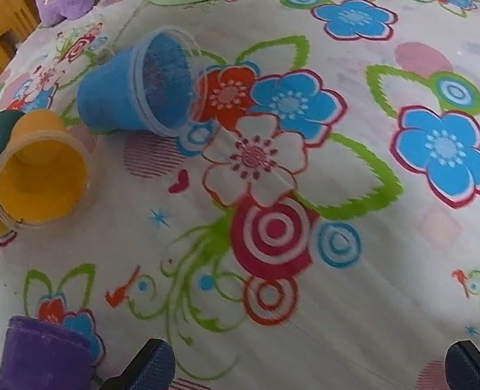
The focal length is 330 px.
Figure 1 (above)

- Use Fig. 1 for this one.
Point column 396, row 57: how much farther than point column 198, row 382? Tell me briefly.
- About 8.9 cm.
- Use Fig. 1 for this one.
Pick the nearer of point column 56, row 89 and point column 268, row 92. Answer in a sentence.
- Pretty sure it's point column 268, row 92.
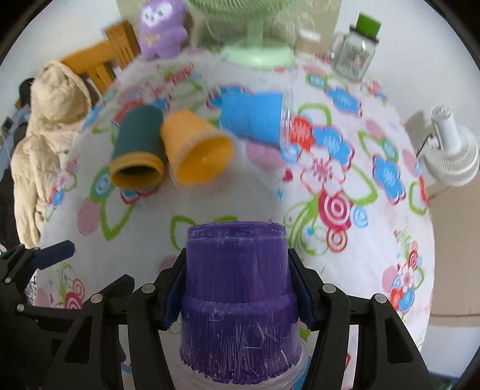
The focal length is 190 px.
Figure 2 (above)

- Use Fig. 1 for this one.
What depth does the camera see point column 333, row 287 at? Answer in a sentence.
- Point column 333, row 287 sits about 16.2 cm away.
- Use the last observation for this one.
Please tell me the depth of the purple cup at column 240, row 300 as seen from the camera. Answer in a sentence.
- I'd estimate 6.9 cm.
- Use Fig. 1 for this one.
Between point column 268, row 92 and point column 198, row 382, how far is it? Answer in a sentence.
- The distance is about 20.1 cm.
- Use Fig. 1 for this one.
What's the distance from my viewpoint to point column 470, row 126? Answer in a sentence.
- I'd estimate 19.5 cm.
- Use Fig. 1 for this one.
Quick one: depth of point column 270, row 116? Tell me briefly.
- 22.7 cm, roughly.
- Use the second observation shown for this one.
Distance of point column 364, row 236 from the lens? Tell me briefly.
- Maybe 19.1 cm.
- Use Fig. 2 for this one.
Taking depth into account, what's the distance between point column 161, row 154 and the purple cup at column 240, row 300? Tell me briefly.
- About 18.2 cm.
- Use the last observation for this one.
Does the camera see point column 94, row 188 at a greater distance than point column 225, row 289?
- yes
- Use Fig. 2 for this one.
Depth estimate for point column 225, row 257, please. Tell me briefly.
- Roughly 7.5 cm from the viewpoint.
